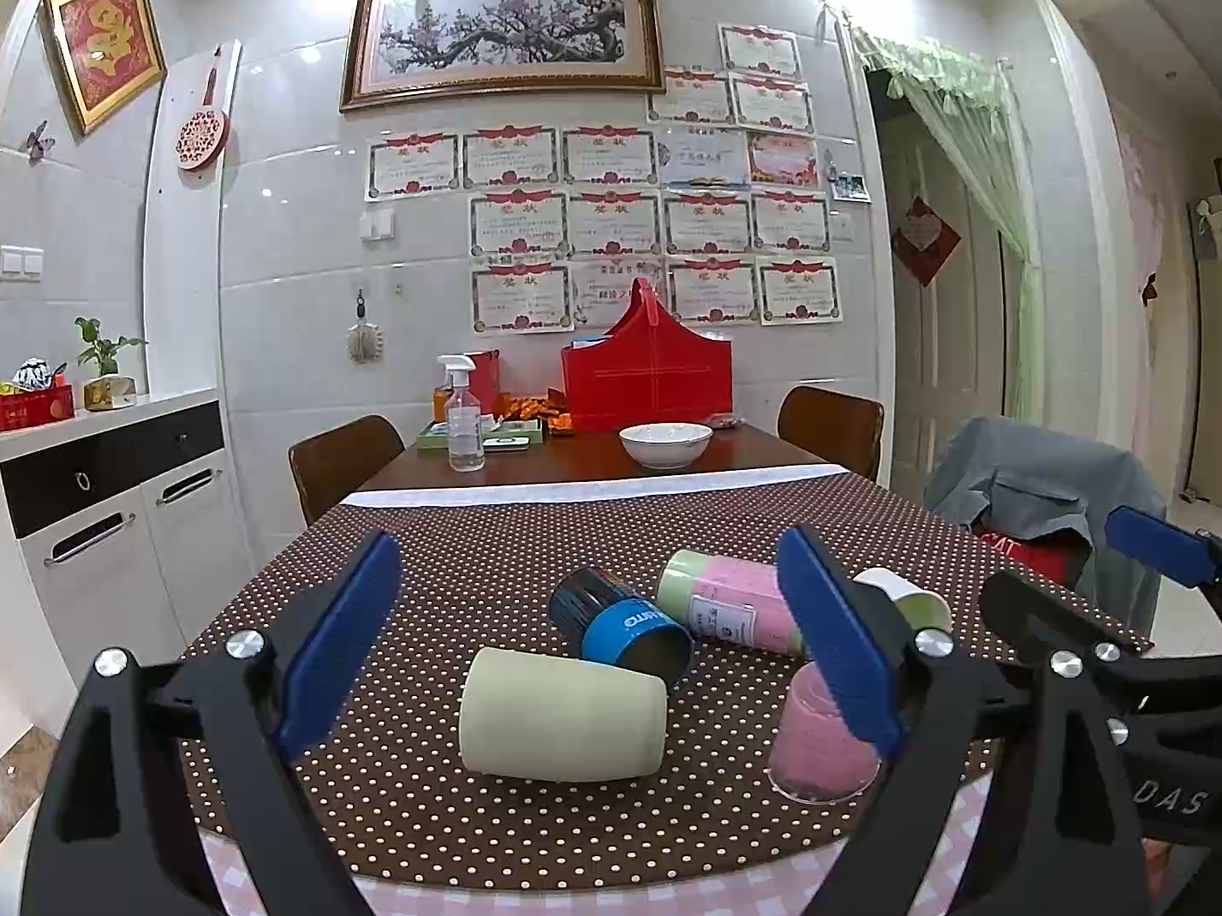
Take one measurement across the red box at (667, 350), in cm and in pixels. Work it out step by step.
Actual size ≈ 41.7 cm
Endpoints: (563, 360), (731, 344)
Size in pixels = sqrt((731 - 563)^2 + (360 - 344)^2) = 169 px
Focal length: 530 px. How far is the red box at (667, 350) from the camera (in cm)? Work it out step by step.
Depth = focal length * actual size / size in pixels = 530 * 41.7 / 169 = 130.8 cm
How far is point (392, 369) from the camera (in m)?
1.416
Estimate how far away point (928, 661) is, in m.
0.063
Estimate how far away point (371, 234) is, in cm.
136.6
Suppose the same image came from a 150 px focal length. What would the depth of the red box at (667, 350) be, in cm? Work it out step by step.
Depth = focal length * actual size / size in pixels = 150 * 41.7 / 169 = 37.0 cm
